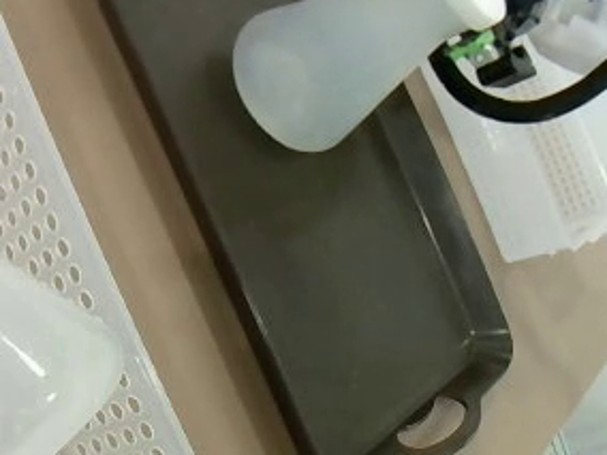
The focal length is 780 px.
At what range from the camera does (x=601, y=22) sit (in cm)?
56.0

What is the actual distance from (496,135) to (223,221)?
13.96 inches

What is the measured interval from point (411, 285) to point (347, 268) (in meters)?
0.079

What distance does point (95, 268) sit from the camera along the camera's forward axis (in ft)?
1.000

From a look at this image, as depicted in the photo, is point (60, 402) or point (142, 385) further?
point (142, 385)

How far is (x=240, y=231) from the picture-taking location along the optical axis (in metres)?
0.480

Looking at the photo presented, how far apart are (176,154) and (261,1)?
0.664 feet

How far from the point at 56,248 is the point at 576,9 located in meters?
0.427

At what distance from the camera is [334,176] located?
57.6 centimetres

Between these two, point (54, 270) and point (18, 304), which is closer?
point (18, 304)

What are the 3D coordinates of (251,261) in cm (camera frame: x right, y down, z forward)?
(-3.2, 2.1, 47.7)

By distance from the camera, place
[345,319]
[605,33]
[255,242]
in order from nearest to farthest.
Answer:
[255,242] → [345,319] → [605,33]

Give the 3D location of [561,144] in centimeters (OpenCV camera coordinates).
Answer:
(30.3, -10.3, 87.9)

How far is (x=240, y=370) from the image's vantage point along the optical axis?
0.441 m

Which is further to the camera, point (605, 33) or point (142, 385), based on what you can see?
point (605, 33)

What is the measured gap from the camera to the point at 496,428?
641 millimetres

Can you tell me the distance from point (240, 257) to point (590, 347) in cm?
56.1

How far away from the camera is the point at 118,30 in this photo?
450 millimetres

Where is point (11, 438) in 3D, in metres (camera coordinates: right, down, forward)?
(-0.099, 0.071, 0.243)

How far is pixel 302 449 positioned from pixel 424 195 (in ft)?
0.924

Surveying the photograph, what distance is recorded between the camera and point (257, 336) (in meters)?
0.443

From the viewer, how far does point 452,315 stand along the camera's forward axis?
0.636 meters

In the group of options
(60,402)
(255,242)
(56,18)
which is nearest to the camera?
(60,402)
